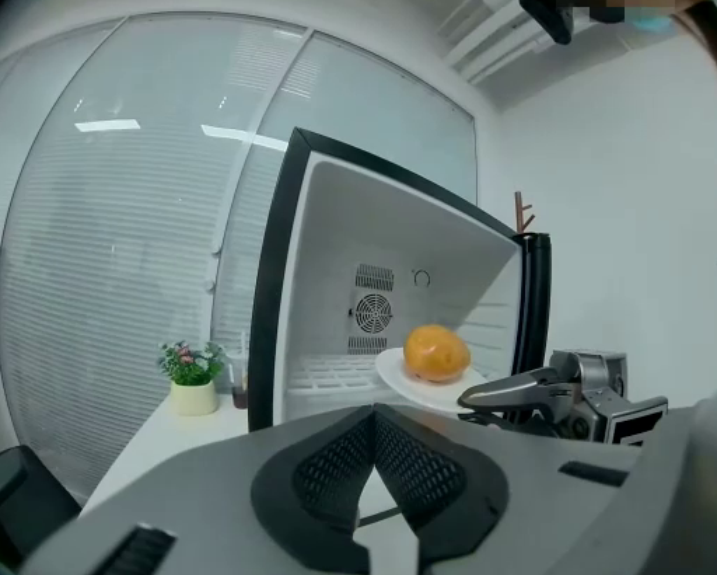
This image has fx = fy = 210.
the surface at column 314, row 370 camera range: 27.7 cm
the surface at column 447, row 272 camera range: 46.3 cm
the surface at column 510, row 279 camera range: 32.5 cm
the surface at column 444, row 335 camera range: 23.5 cm
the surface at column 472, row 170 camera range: 100.8 cm
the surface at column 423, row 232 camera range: 32.5 cm
